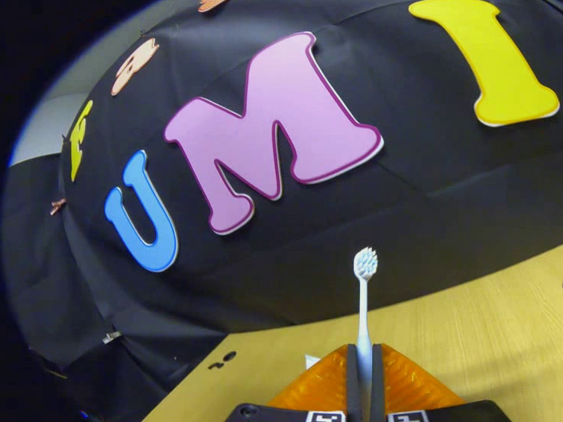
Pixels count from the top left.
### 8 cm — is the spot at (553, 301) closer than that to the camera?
Nope.

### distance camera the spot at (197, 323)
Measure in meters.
Estimated at 0.738 m.

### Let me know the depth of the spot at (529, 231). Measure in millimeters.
252 mm or so.

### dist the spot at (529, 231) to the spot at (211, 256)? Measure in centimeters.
About 63.5 cm apart.

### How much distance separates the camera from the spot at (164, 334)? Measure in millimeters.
I'd say 749 mm.

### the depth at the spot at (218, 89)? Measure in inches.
Estimated at 15.8 in.

